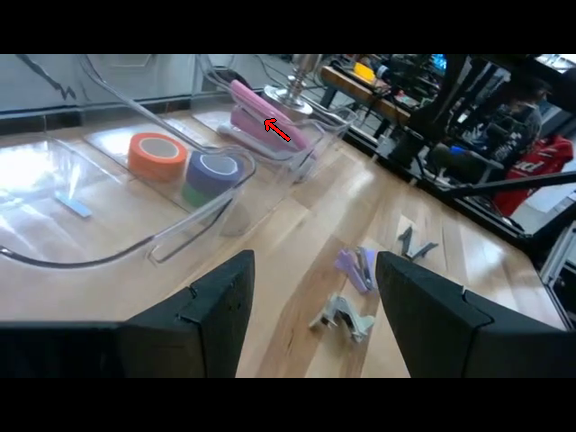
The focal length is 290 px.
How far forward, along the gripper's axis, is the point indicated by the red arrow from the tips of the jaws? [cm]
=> 38
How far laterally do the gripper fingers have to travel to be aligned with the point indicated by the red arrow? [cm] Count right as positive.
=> -5
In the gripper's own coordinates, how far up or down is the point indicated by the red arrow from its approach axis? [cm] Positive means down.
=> -4
